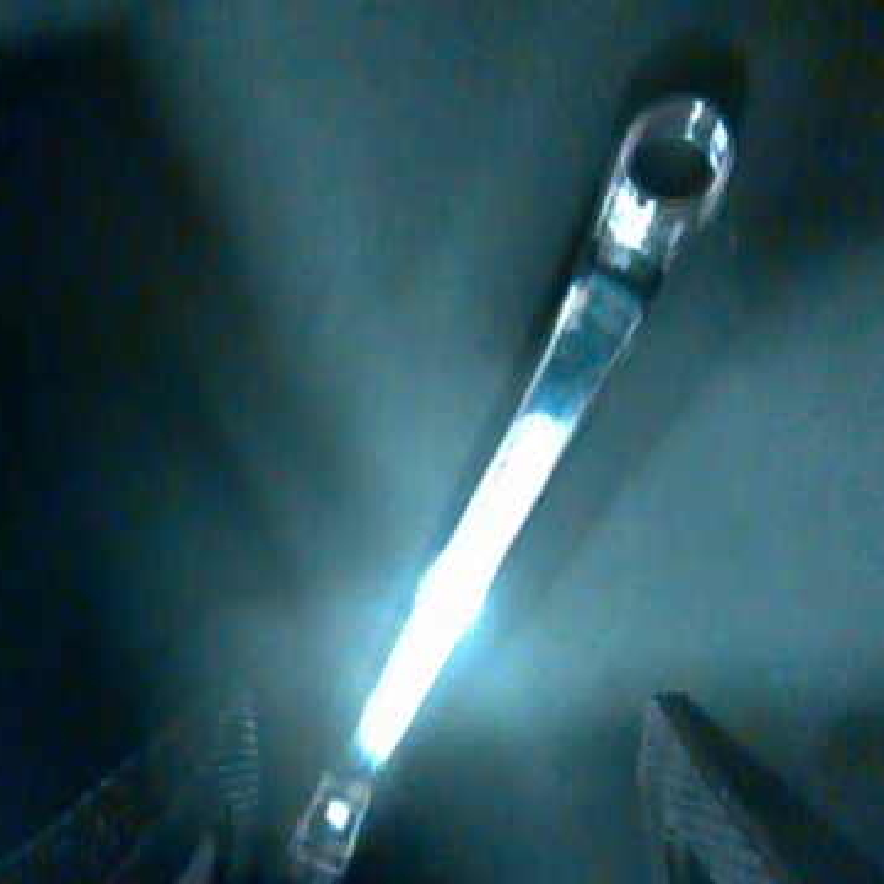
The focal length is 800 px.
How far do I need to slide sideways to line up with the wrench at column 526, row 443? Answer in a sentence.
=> With respect to the gripper tips, the lateral displacement of the wrench at column 526, row 443 is 1.2 centimetres to the right.
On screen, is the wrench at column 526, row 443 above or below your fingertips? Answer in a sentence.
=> In the image, the wrench at column 526, row 443 is above the fingertips.
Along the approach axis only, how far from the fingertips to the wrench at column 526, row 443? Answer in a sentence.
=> The wrench at column 526, row 443 lies ahead of the gripper tips, along the gripper axis, by 4.0 centimetres.
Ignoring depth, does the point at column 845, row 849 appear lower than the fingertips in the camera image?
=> Yes.
